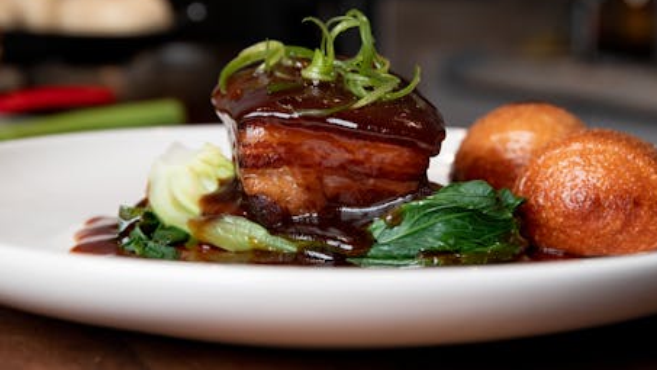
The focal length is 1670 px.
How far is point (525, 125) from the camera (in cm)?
59.0
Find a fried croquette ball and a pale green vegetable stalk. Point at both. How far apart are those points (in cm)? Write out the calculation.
Fried croquette ball: pixel (602, 196), depth ≈ 51.3 cm
Pale green vegetable stalk: pixel (238, 235), depth ≈ 52.1 cm
Difference across the image ≈ 11.3 cm
Depth difference = 52.1 − 51.3 = 0.8 cm
Straight-line distance = √(difference across the image² + depth difference²) = √(11.3² + 0.8²) = 11.3 cm
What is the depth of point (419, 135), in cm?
51.9
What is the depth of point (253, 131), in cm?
52.5
